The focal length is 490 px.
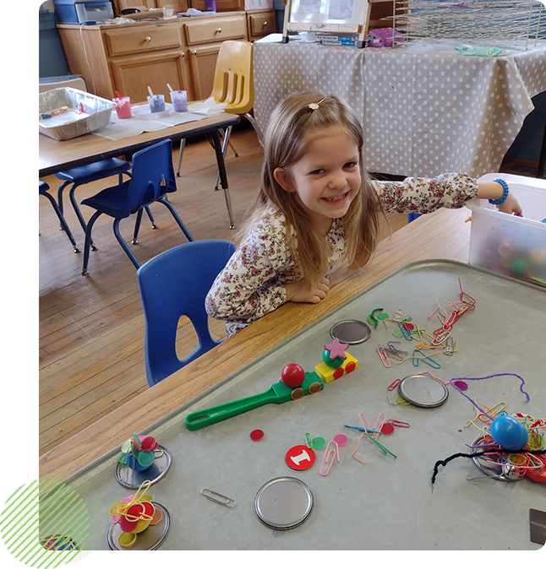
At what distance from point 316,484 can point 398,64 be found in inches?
93.8

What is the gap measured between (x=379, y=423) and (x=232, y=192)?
283 cm

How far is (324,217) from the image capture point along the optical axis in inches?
41.2

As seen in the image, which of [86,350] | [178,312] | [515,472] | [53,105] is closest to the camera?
[515,472]

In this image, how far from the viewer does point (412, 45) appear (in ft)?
8.71

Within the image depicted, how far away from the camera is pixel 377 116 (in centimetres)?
271

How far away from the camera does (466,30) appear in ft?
8.24

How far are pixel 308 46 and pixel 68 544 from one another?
2923mm

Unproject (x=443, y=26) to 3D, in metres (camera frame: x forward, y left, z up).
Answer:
(2.57, -0.89, 1.35)

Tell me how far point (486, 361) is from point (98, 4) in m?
4.06

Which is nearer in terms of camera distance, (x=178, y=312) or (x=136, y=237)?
(x=178, y=312)

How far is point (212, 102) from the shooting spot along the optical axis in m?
2.89

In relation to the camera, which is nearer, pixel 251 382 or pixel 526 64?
pixel 251 382

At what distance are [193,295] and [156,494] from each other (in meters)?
0.61

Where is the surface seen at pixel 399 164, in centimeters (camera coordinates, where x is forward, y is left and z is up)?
(273, -70, 67)

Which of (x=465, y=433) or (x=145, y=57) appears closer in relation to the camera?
(x=465, y=433)

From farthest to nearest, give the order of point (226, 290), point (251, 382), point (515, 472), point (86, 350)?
point (86, 350), point (226, 290), point (251, 382), point (515, 472)

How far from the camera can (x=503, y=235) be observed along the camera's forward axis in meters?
0.95

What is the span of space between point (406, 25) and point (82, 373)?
2.53m

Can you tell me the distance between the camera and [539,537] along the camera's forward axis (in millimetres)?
520

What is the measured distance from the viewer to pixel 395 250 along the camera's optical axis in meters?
1.09

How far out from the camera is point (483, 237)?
977 mm

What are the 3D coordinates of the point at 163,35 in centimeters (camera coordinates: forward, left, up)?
(393, 87, 199)
